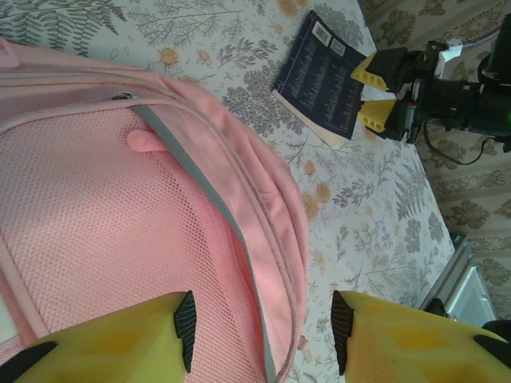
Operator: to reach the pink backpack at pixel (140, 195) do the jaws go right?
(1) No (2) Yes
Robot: 1
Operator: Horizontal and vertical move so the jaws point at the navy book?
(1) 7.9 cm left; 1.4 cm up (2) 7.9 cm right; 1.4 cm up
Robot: 2
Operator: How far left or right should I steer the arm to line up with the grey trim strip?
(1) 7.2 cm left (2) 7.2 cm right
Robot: 1
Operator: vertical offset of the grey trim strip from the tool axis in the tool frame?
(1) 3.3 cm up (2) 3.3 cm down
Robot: 1
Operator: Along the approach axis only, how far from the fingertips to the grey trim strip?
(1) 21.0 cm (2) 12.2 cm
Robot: 2
